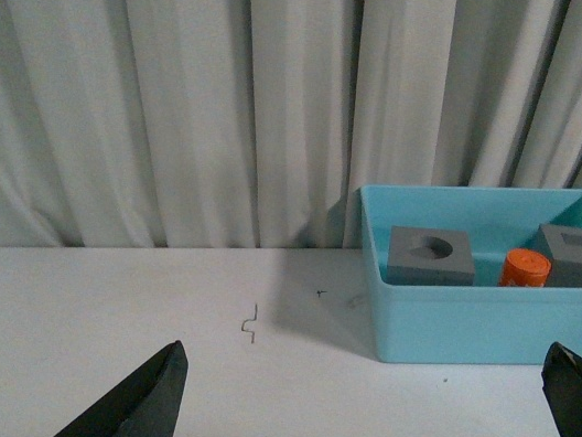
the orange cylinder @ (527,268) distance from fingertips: 40.1 cm
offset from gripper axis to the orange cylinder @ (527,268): right 20.7 cm, down 16.6 cm
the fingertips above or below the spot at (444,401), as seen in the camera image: above
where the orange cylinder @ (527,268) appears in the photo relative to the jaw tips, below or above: above
